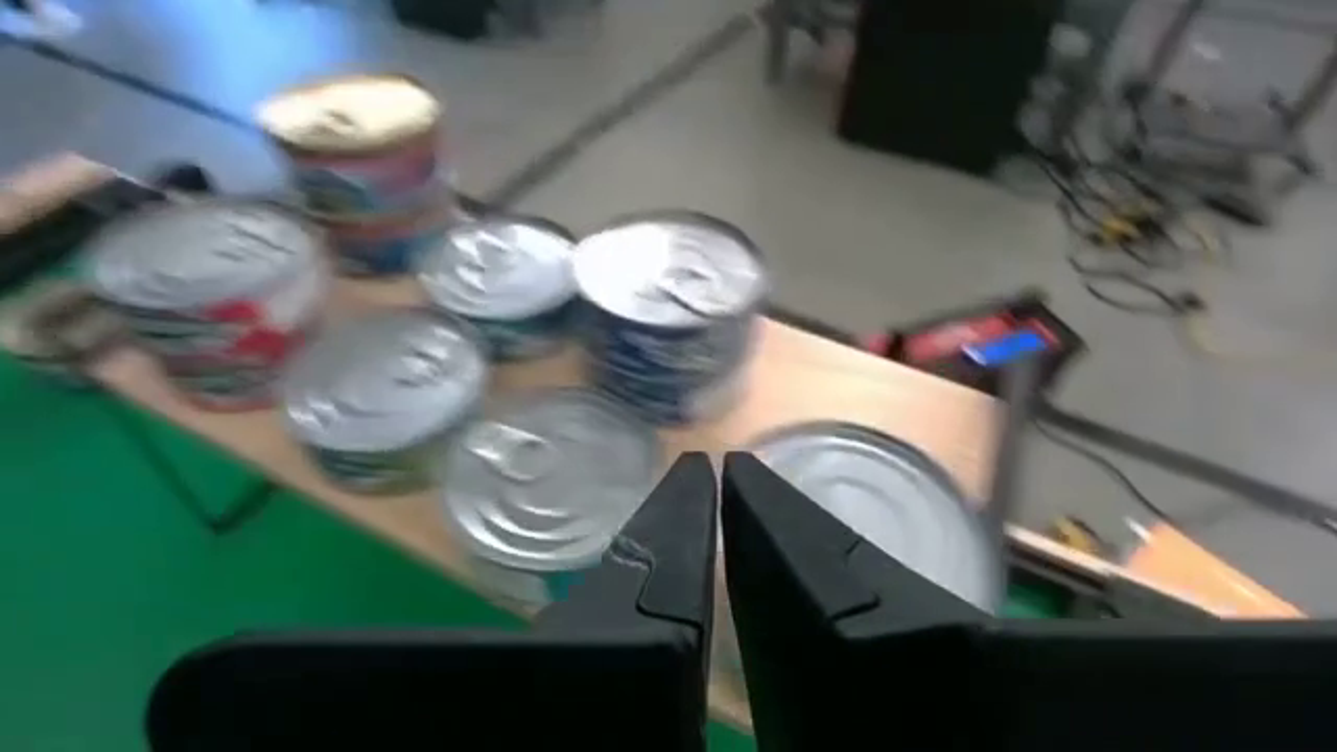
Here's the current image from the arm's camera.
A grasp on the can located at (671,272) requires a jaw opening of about 0.073m.
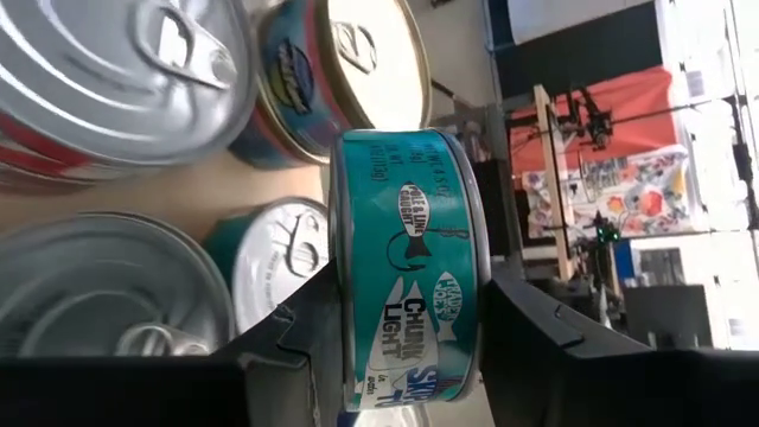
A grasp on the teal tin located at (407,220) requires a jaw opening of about 0.035m.
